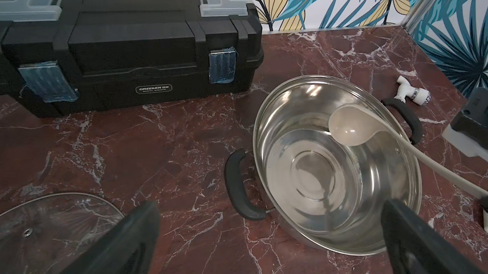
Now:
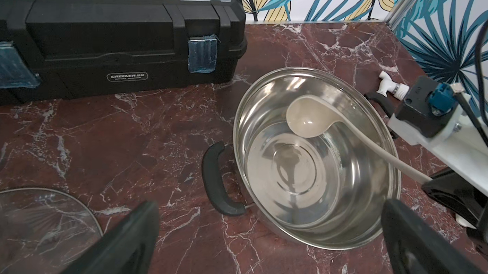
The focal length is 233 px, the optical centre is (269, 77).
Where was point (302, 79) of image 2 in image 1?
[319, 87]
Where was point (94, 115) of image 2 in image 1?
[124, 125]
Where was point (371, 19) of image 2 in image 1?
[387, 23]
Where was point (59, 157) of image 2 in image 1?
[95, 164]
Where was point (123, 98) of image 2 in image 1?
[150, 109]
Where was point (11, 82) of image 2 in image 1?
[55, 96]
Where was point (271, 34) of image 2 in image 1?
[286, 43]
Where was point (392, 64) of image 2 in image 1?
[411, 68]
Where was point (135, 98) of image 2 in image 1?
[160, 109]
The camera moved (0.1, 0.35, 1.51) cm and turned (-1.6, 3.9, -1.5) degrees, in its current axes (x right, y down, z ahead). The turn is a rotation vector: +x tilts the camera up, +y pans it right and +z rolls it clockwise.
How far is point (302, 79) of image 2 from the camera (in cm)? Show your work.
Same point in image 1: (319, 87)
Lens distortion: small
With the camera's turn undone = (319, 87) rotated by (1.6, -3.9, 1.5) degrees = (302, 81)
Disparity in y = 81 − 79 = 2 px, too small to triangulate
Estimated depth ≈ 42.3 cm
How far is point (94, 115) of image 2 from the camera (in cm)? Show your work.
Same point in image 1: (124, 125)
Lens distortion: small
With the camera's turn undone = (124, 125) rotated by (1.6, -3.9, 1.5) degrees = (101, 116)
Disparity in x = 101 − 94 = 7 px, too small to triangulate
Estimated depth ≈ 40.0 cm
